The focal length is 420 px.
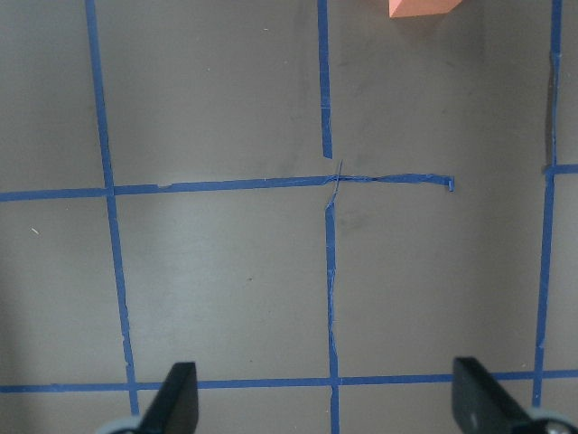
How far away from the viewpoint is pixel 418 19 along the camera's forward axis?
0.426 m

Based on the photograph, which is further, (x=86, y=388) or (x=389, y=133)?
(x=86, y=388)

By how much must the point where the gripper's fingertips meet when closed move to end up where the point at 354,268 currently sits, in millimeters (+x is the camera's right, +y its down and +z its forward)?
(60, 1, 313)

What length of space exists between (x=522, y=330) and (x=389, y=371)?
15.8 centimetres

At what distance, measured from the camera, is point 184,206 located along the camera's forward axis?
0.467 metres

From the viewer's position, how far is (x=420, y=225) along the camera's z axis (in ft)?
1.517

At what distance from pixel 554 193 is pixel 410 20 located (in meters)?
0.240

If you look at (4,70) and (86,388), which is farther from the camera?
(86,388)

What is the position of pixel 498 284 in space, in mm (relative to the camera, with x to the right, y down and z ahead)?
(232, 75, 471)

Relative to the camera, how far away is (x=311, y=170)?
0.456 m

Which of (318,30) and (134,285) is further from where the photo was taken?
(134,285)

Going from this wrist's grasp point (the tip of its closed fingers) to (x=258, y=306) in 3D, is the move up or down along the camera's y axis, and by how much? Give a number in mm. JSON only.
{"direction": "down", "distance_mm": 45}

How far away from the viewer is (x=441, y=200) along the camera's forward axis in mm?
457

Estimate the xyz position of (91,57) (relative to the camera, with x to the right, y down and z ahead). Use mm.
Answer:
(-210, -168, 442)

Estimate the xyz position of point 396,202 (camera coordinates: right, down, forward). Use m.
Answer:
(0.115, -0.015, 0.459)

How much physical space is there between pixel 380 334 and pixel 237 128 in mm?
284

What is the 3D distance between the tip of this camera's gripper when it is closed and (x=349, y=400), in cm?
38.1

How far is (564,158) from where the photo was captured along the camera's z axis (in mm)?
444

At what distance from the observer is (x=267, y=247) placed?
47.2 cm

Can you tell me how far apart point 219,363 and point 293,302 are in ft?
0.385

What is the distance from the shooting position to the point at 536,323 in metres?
0.477

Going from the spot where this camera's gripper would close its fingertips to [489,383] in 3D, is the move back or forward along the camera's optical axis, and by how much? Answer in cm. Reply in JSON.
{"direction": "back", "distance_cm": 3.6}

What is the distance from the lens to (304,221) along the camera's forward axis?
46.6 cm

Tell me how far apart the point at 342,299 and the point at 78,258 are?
12.06 inches

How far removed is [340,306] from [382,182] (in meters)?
0.148
